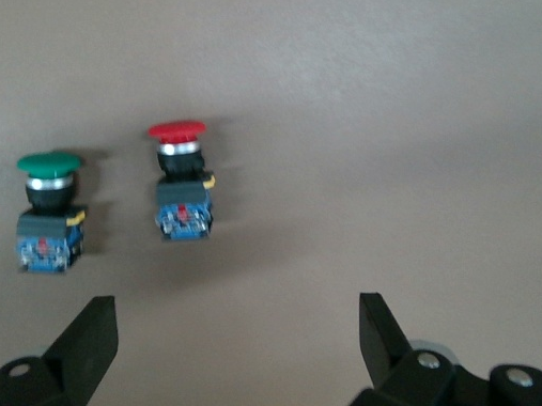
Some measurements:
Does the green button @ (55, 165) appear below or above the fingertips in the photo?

Above

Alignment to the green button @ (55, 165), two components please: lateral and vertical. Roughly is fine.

Left by 13 cm, up by 4 cm

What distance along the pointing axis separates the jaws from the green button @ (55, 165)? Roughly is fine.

11 cm

